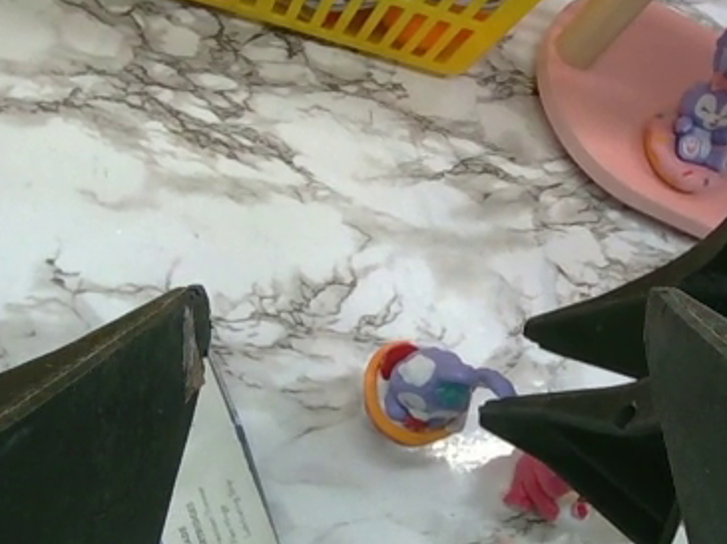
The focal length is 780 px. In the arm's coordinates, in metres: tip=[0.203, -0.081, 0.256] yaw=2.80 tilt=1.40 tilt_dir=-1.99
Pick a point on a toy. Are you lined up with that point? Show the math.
Toy: pixel (419, 389)
Going straight down, the gripper lands at: (232, 489)
Gap right in the image ≈ 0.067 m
Gap up in the image ≈ 0.040 m
Image right, in the arm's axes = (cos(yaw), sin(yaw)) = (cos(2.80), sin(2.80)) = (-0.942, 0.335)
Image up, in the arm's axes = (-sin(yaw), cos(yaw)) = (-0.335, -0.942)
Move = gap right * image right + gap up * image up = 0.067 * (-0.942, 0.335) + 0.040 * (-0.335, -0.942) = (-0.077, -0.015) m
Target = tip + move = (0.203, -0.081) + (-0.077, -0.015) = (0.126, -0.096) m
Distance to move = sqrt((-0.077)^2 + (-0.015)^2) = 0.078 m
Lined up (within 0.02 m)? 0.078 >= 0.02, so no
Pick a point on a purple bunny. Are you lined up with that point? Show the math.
Purple bunny: pixel (706, 136)
Going straight down, the gripper lands at: (232, 489)
Gap right in the image ≈ 0.262 m
Gap up in the image ≈ 0.227 m
Image right, in the arm's axes = (cos(yaw), sin(yaw)) = (cos(2.80), sin(2.80)) = (-0.942, 0.335)
Image up, in the arm's axes = (-sin(yaw), cos(yaw)) = (-0.335, -0.942)
Move = gap right * image right + gap up * image up = 0.262 * (-0.942, 0.335) + 0.227 * (-0.335, -0.942) = (-0.323, -0.126) m
Target = tip + move = (0.203, -0.081) + (-0.323, -0.126) = (-0.120, -0.207) m
Distance to move = sqrt((-0.323)^2 + (-0.126)^2) = 0.347 m
Lined up (within 0.02 m)? 0.347 >= 0.02, so no
